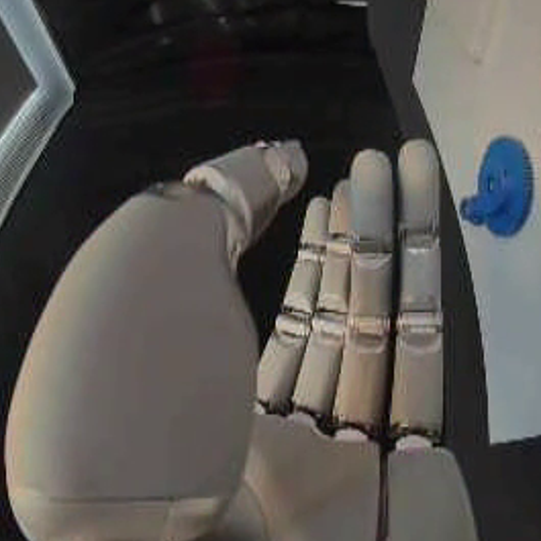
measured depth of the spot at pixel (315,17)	1.057 metres
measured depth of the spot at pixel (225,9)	1.112 metres
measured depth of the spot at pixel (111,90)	1.342 metres
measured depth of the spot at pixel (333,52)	1.129 metres
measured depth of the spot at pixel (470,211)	0.208 metres
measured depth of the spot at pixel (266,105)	1.048 metres
